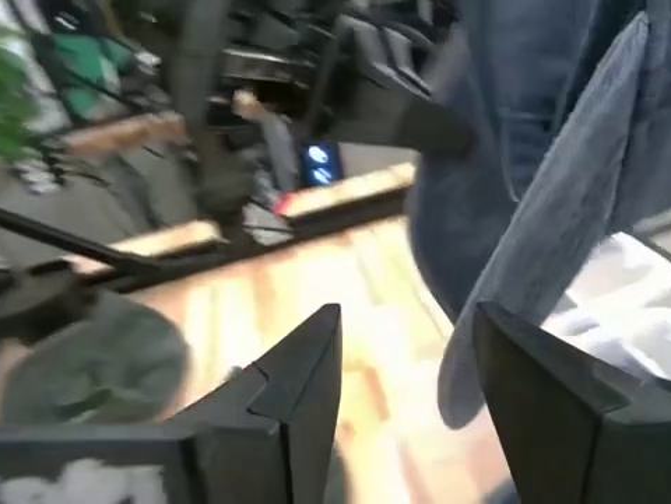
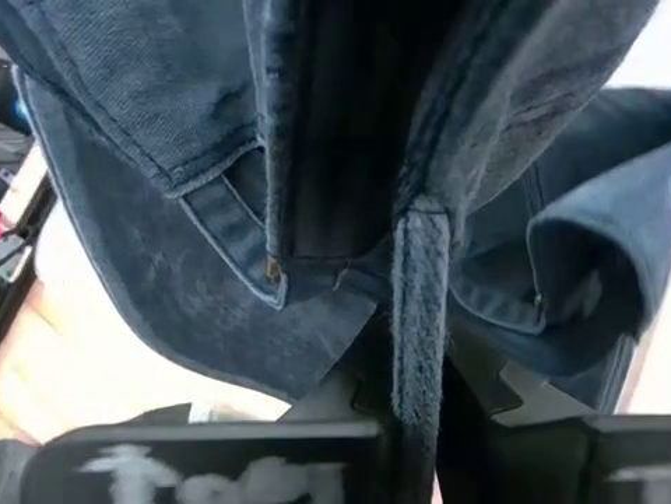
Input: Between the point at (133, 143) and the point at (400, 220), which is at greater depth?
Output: The point at (133, 143)
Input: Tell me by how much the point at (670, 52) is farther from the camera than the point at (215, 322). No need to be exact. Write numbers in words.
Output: Fifteen centimetres
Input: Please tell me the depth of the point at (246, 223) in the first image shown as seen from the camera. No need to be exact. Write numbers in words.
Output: Seventy-six centimetres
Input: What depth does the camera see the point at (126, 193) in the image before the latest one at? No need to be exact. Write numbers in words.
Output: One hundred eighty-seven centimetres
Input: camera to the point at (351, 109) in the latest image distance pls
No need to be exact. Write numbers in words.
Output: Seven centimetres
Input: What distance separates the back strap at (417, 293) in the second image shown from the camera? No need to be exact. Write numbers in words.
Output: Six centimetres
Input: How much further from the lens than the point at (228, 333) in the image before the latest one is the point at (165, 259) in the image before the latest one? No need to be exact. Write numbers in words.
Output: Fifteen centimetres
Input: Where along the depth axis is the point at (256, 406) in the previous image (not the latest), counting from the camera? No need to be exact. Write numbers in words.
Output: Six centimetres
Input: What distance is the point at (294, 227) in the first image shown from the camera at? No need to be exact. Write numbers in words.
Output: Seventy-eight centimetres
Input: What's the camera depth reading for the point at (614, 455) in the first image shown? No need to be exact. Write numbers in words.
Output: Five centimetres
